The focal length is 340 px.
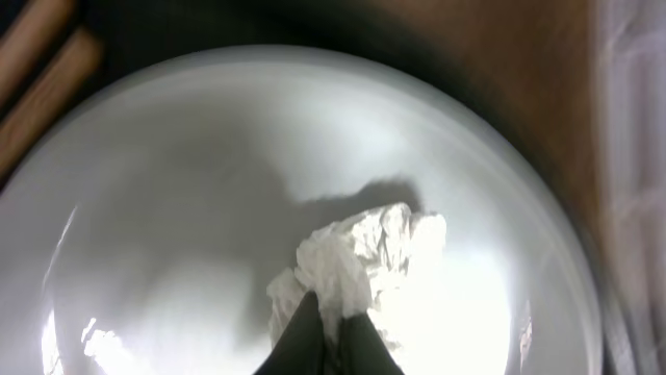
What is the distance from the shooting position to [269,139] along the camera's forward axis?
10.5 cm

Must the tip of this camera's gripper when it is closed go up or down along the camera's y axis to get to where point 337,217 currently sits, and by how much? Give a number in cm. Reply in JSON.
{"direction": "up", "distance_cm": 2.5}

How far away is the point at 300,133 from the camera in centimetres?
10.4

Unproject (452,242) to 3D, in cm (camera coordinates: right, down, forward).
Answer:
(4.0, 1.8, 10.9)

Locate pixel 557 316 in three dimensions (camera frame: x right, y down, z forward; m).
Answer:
(0.074, 0.042, 0.109)

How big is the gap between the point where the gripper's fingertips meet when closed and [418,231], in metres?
0.04

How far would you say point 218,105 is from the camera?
0.331 ft

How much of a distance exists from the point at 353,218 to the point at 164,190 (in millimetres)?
62

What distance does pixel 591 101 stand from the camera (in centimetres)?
10.3

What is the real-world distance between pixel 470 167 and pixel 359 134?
0.04m

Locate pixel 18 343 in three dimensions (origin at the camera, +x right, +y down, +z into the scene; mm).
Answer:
(-104, 52, 112)

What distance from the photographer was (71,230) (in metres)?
0.11

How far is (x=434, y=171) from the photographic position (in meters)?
0.10

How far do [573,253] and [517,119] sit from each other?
47 mm

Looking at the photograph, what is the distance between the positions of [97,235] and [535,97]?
0.15 metres

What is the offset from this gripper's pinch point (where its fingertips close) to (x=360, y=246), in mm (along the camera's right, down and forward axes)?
(9, -17, 6)

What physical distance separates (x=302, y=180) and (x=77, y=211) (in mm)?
76

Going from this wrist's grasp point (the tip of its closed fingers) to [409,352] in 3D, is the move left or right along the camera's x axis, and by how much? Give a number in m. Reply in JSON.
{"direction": "right", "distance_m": 0.026}

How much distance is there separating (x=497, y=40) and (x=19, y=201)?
6.25 inches

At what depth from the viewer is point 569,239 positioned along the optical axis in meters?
0.11

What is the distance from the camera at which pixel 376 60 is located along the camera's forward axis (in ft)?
0.34

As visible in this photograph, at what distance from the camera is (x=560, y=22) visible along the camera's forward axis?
99 millimetres
